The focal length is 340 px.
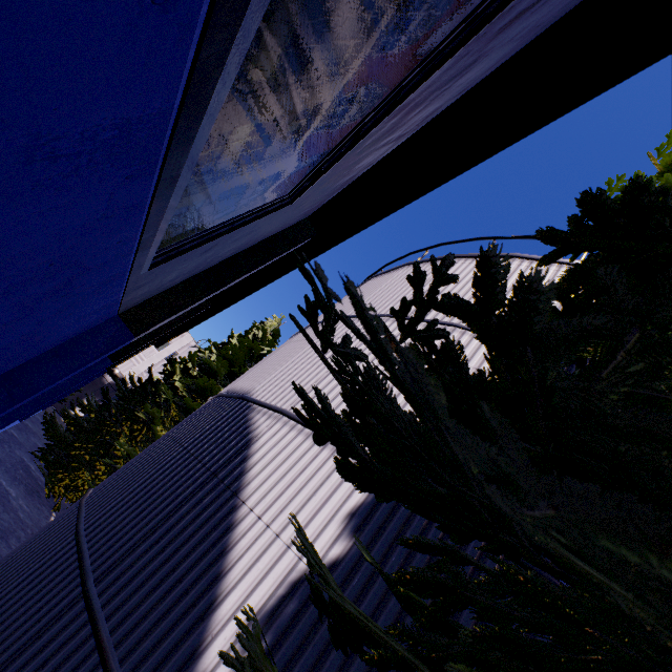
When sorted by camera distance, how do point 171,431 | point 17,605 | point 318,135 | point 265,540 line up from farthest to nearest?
point 171,431
point 17,605
point 265,540
point 318,135

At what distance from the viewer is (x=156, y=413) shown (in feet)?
53.5

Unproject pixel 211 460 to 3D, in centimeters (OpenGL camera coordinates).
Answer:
(-192, -192, -520)

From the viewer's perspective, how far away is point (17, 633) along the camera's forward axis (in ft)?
12.4

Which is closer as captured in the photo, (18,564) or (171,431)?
(18,564)

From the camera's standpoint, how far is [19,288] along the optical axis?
7.89ft

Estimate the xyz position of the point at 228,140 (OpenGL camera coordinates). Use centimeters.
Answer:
(-77, 139, -239)

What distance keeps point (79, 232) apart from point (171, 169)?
2.38 ft

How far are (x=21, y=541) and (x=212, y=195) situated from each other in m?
13.5

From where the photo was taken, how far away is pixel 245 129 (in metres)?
2.39

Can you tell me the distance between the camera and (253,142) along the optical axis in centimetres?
268

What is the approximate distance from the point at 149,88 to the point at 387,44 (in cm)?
192

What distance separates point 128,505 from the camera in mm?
5062

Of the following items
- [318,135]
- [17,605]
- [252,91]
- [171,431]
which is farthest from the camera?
[171,431]

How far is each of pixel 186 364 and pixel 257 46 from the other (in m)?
20.2

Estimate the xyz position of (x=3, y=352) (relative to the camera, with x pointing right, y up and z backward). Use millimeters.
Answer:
(-3869, -189, -3912)

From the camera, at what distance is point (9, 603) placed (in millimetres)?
4262

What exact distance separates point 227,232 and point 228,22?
383 cm

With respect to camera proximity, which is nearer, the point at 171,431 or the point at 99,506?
the point at 99,506

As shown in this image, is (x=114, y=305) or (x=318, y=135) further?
(x=114, y=305)

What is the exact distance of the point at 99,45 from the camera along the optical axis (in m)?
1.01

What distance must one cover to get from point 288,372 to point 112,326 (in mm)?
3266

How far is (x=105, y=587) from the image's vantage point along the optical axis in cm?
387
